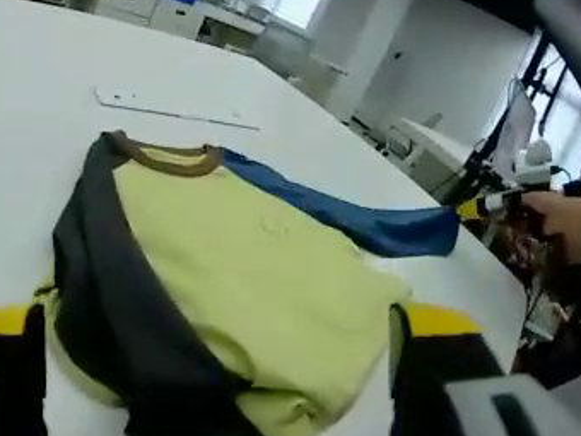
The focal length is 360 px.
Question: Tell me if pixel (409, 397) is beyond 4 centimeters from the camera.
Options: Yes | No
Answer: Yes

